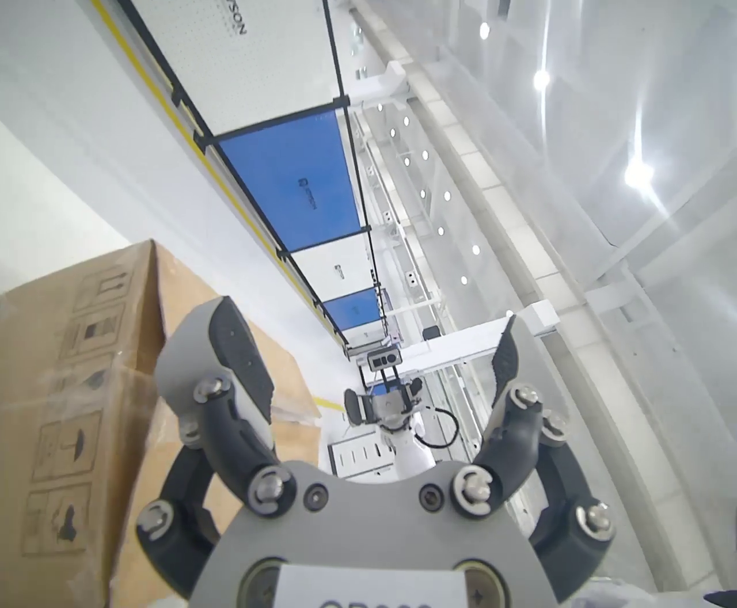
Need depth of the spot at column 240, row 209 from the camera. Report lengths in feet. Leave out the unit.
7.9
need distance the spot at column 355, row 316 to the spot at column 240, row 209
Report lengths in feet. Leave out the unit.
8.5
Find the real distance, not the image one, between the spot at column 425, row 277 and the spot at column 136, row 487. Report lengths in feet. Leave out the unit.
22.8
Can you tell if the spot at column 401, row 83 is closer to the camera than the spot at column 303, row 319? Return a boolean.
false
